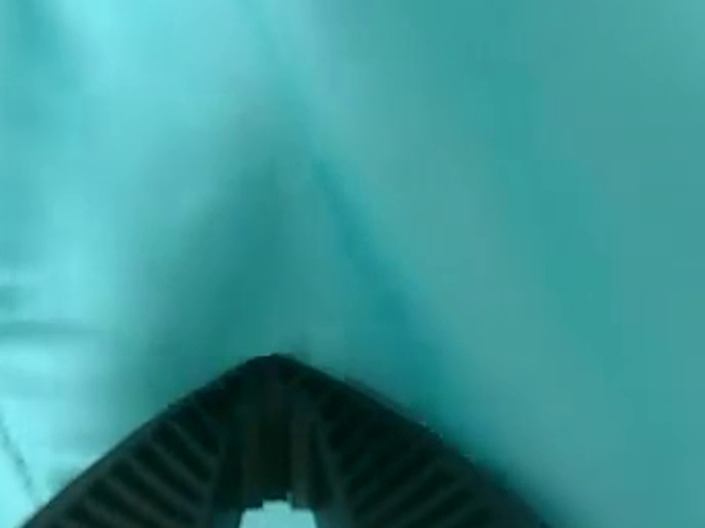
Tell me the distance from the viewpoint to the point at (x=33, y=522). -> 3.8 in.
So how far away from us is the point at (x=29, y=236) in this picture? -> 5.0 in.
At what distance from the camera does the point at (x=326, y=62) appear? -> 4.6 in.
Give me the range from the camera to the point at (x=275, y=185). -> 4.8 in.
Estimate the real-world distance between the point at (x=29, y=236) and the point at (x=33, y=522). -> 1.7 in.
